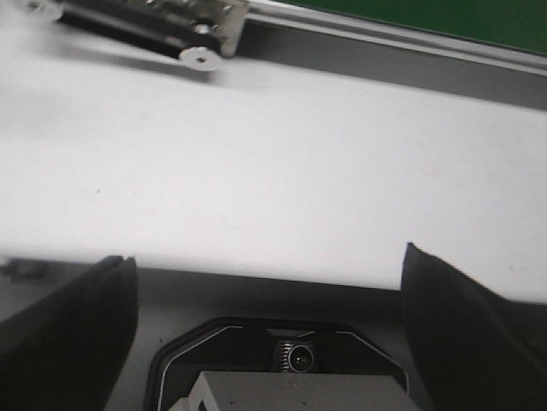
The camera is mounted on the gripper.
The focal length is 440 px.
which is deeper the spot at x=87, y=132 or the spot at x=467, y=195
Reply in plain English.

Looks like the spot at x=467, y=195.

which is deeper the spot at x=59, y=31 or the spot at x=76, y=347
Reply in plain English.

Looks like the spot at x=59, y=31.

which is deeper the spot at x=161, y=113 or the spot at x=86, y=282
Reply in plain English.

Looks like the spot at x=161, y=113.

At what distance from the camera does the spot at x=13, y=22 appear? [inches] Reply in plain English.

11.8 in.

